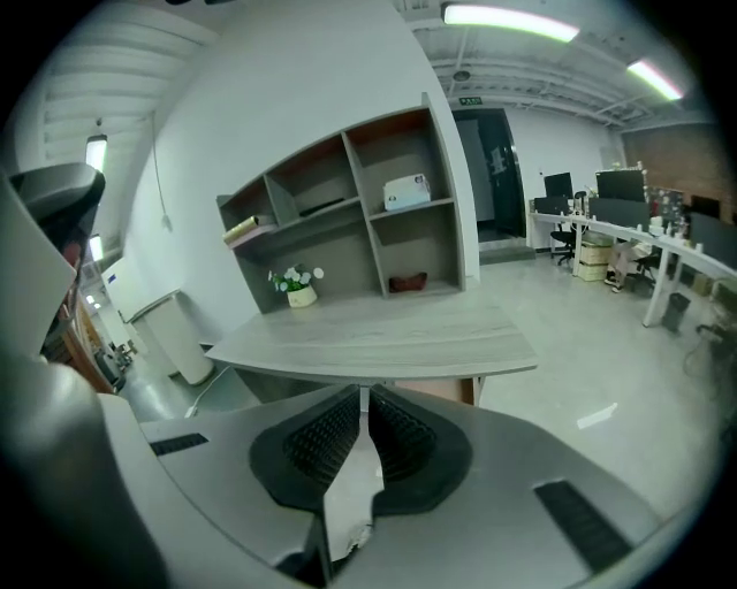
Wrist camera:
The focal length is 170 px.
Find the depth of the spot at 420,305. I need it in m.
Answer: Roughly 0.488 metres.
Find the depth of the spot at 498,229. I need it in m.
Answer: Roughly 2.988 metres.
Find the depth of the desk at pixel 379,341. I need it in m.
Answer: Roughly 0.393 metres.
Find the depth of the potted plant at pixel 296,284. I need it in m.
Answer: Roughly 0.678 metres.
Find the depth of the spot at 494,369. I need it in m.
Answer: Roughly 0.234 metres.
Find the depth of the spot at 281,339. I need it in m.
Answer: Roughly 0.506 metres.
